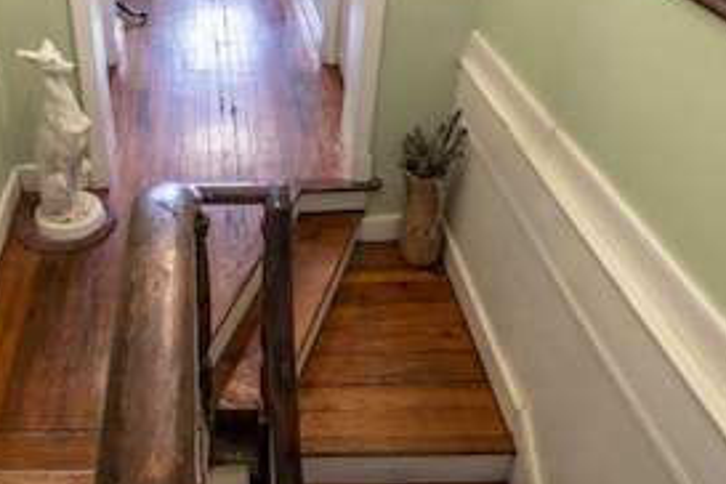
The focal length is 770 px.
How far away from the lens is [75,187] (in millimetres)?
2759

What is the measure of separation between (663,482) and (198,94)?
2602 millimetres

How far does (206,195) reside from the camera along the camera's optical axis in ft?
3.79

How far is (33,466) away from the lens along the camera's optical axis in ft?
6.75

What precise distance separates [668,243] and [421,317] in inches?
47.1

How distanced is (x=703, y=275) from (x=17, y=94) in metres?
2.32

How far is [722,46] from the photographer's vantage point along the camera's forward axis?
4.98 ft

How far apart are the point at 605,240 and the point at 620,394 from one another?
33 cm

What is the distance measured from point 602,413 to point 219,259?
4.16ft

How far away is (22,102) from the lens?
9.09ft

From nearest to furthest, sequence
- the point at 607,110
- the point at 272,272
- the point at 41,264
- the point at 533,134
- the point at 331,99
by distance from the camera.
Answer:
the point at 272,272 → the point at 607,110 → the point at 533,134 → the point at 41,264 → the point at 331,99

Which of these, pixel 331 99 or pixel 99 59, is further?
pixel 331 99

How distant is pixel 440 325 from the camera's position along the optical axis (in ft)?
9.16

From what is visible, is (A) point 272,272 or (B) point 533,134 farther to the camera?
(B) point 533,134

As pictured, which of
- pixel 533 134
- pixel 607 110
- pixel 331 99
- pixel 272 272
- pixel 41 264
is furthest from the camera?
pixel 331 99

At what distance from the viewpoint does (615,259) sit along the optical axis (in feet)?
6.12

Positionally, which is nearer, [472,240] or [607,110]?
[607,110]

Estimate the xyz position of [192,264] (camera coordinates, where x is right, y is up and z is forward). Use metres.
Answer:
(-0.20, -0.03, 0.89)

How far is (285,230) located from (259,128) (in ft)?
6.62

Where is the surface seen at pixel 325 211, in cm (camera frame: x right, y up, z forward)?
(-16, 12, 299)

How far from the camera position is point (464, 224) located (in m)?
2.82

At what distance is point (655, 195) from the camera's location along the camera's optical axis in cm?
176

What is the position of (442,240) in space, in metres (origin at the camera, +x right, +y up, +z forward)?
(0.27, 0.02, 2.98)
